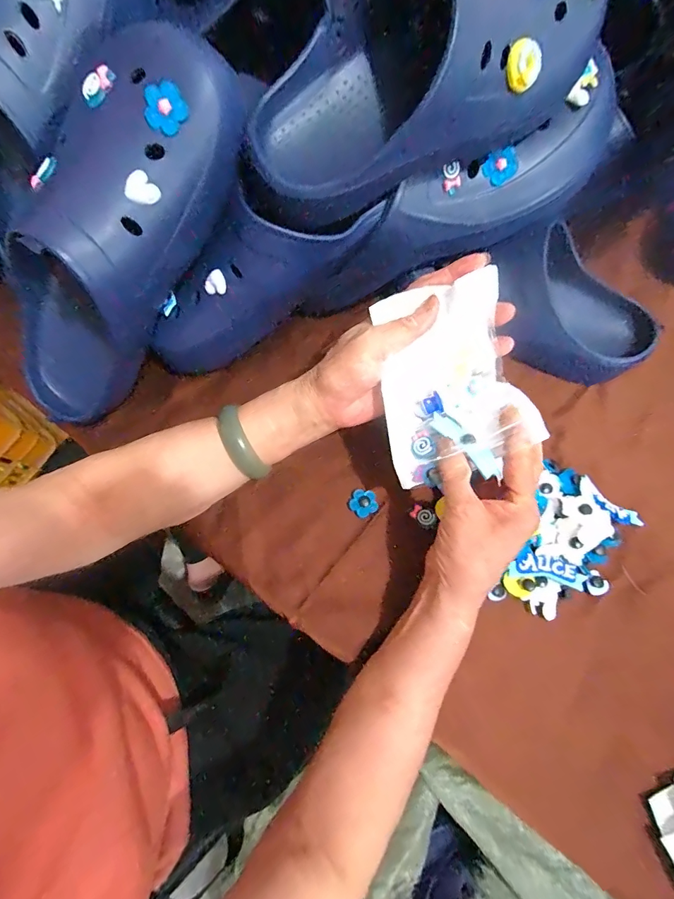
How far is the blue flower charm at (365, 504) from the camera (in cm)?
37.2
